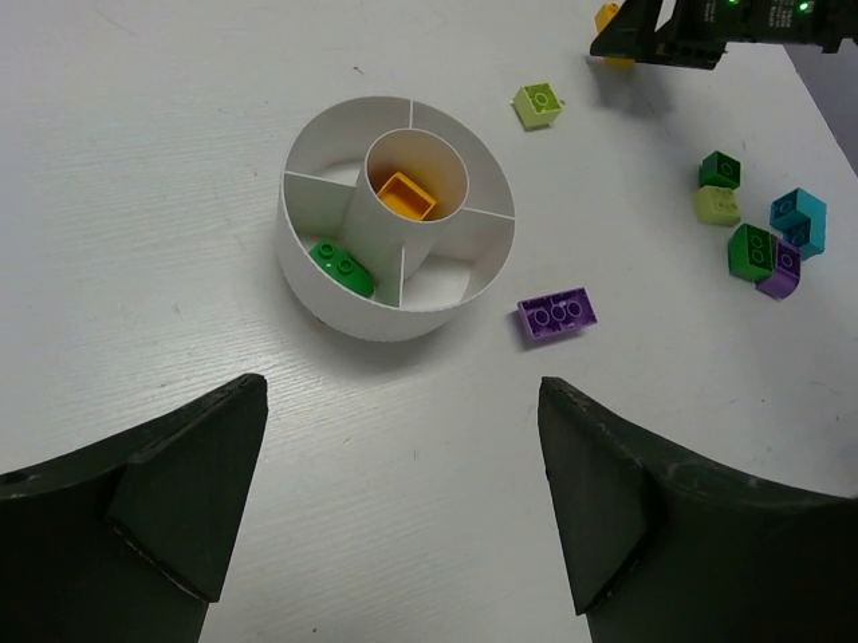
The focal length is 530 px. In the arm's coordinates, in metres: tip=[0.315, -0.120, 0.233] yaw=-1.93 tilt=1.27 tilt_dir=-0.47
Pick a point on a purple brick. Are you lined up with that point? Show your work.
Purple brick: pixel (558, 314)
Where the gripper would land if lowered straight down: (306, 467)
Gap right in the image ≈ 0.189 m
Gap up in the image ≈ 0.124 m
Image right, in the arm's axes = (cos(yaw), sin(yaw)) = (cos(-1.93), sin(-1.93)) = (-0.352, -0.936)
Image up, in the arm's axes = (-sin(yaw), cos(yaw)) = (0.936, -0.352)
Move = gap right × image right + gap up × image up = 0.189 × (-0.352, -0.936) + 0.124 × (0.936, -0.352) = (0.050, -0.221) m
Goal = tip + move = (0.315, -0.120) + (0.050, -0.221) = (0.365, -0.341) m
Distance to move = √(0.050² + (-0.221)²) = 0.227 m
Lined up (within 0.02 m)? 0.227 ≥ 0.02, so no
